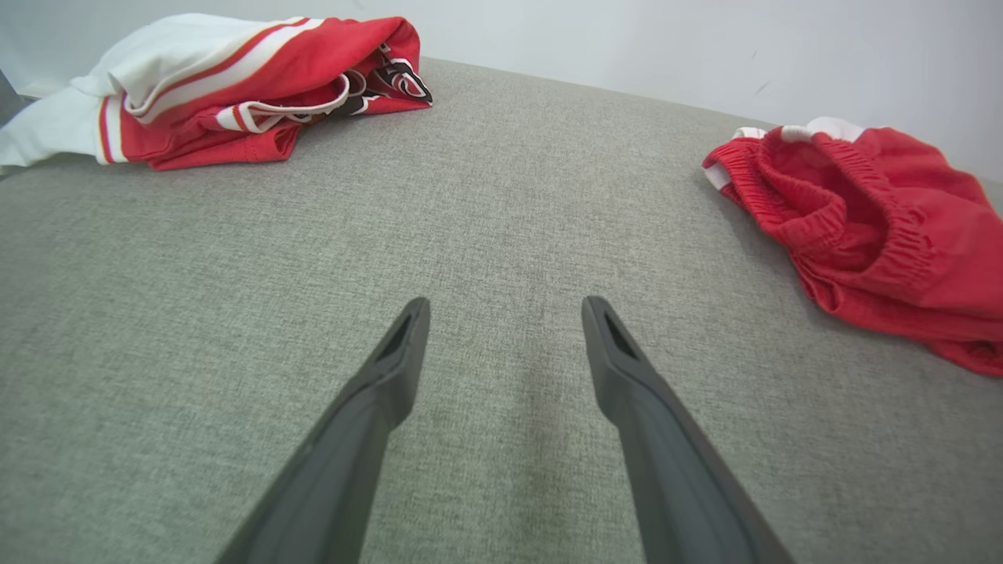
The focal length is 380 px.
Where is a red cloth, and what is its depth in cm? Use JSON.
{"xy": [339, 69], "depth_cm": 20.3}
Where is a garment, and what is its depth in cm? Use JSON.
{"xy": [882, 220], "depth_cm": 15.4}
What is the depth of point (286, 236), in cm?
16.8
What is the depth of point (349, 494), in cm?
6.3
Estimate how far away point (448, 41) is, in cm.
50.9
